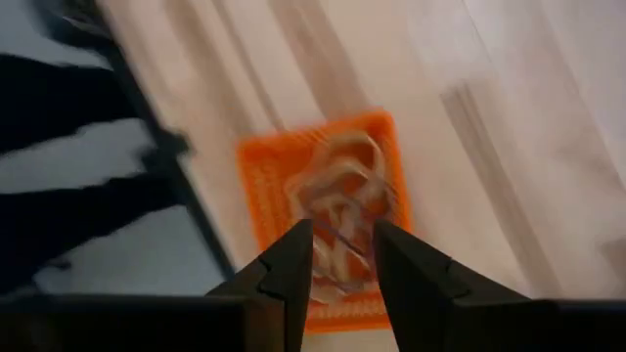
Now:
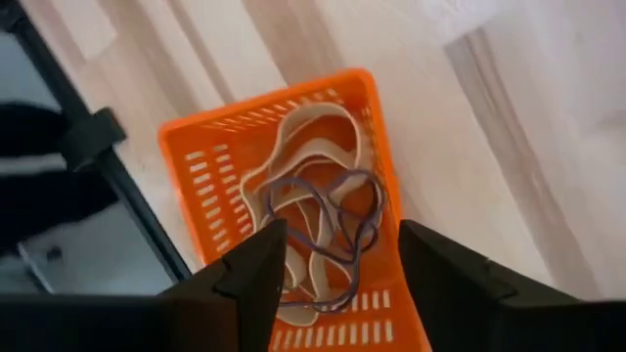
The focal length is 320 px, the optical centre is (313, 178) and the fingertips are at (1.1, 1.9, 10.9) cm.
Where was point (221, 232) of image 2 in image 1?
[271, 228]
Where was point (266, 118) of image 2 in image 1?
[312, 142]
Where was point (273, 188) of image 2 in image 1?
[314, 194]
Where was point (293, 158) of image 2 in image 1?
[331, 172]
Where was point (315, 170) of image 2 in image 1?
[345, 182]
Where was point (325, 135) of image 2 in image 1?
[351, 155]
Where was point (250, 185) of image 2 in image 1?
[298, 191]
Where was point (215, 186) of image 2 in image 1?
[269, 191]
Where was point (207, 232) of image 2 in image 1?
[262, 226]
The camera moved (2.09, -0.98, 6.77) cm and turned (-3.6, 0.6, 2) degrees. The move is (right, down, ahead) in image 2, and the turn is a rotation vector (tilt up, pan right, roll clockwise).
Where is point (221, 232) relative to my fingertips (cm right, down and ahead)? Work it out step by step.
In image 1: (271, 228)
Lens distortion: small
Without the rotation = (271, 228) rotated by (3.6, -0.6, -2) degrees = (269, 209)
Disparity in x = 269 - 221 = 48 px
Pixels from centre = 269 - 313 = -44 px
Depth = (focal length * move right - pixels from centre * move ahead) / disparity = (320 * 2.09 - (-44) * 6.77) / 48 = (668.8 - (-297.88)) / 48 = 966.68 / 48 = 20.1 cm
Right of the camera = (x - centre x) * depth / focal length = (221 - 313) * 20.1 / 320 = -5.8 cm
Down from the camera = (y - centre y) * depth / focal length = (232 - 178) * 20.1 / 320 = 3.4 cm
Offset = (right, down, depth) - fingertips = (-5.8, 3.4, 20.1) - (1.1, 1.9, 10.9) = (-6.9, 1.5, 9.2) cm
If I closed now, would that point be between the fingertips? no
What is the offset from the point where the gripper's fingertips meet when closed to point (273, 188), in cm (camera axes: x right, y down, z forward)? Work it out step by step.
In image 1: (314, 194)
Lens distortion: small
Without the rotation = (314, 194) rotated by (3.6, -0.6, -2) degrees = (311, 174)
Disparity in x = 311 - 273 = 38 px
Pixels from centre = 311 - 313 = -2 px
Depth = (focal length * move right - pixels from centre * move ahead) / disparity = (320 * 2.09 - (-2) * 6.77) / 38 = (668.8 - (-13.54)) / 38 = 682.34 / 38 = 18.0 cm
Right of the camera = (x - centre x) * depth / focal length = (273 - 313) * 18.0 / 320 = -2.2 cm
Down from the camera = (y - centre y) * depth / focal length = (188 - 178) * 18.0 / 320 = 0.6 cm
Offset = (right, down, depth) - fingertips = (-2.2, 0.6, 18.0) - (1.1, 1.9, 10.9) = (-3.3, -1.3, 7.1) cm
If I closed now, would that point be between the fingertips? no
